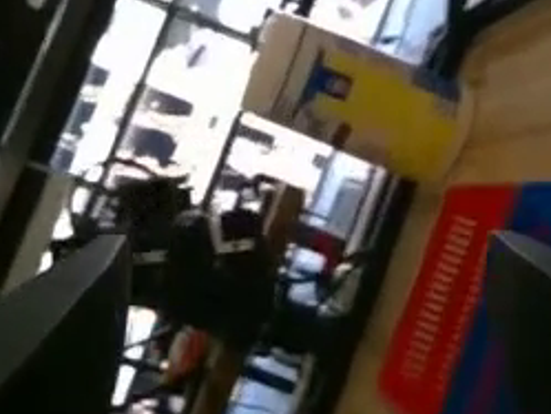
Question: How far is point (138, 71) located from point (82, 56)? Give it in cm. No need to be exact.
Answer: approx. 33 cm

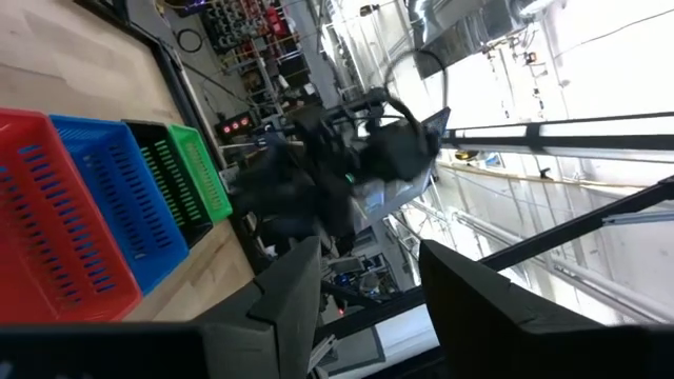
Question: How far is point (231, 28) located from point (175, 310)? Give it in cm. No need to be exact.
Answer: approx. 434 cm

